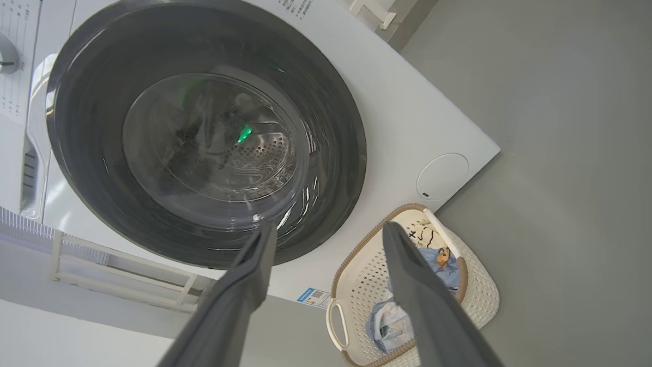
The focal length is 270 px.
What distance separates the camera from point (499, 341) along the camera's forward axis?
1.277 feet

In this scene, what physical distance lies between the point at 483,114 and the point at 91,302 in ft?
5.50

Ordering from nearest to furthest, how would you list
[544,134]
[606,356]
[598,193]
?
[606,356], [598,193], [544,134]

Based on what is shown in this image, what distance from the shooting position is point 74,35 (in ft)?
0.95

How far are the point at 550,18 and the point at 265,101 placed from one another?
0.62 metres

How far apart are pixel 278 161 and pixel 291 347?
24.87 inches

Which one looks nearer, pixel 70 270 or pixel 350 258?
pixel 350 258

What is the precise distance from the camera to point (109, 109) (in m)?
0.36

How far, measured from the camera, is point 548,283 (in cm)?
37.2

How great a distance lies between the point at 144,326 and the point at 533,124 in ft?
5.40

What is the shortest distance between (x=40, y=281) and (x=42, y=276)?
42 millimetres

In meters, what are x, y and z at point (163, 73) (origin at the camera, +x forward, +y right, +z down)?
(0.351, -0.216, -0.146)

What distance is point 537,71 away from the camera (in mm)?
531

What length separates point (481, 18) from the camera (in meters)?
0.74

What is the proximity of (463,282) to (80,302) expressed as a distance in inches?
60.78

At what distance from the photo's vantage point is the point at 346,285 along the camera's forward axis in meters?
0.57

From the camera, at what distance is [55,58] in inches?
12.63

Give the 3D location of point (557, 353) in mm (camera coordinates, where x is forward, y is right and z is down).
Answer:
(329, 290, 214)

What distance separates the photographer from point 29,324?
3.011 feet

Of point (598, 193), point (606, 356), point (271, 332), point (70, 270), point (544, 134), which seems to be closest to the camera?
point (606, 356)

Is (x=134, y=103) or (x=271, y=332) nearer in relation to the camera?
(x=134, y=103)

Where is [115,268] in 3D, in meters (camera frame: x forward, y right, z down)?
(1.421, -1.151, 0.462)

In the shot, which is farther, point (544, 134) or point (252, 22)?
point (544, 134)
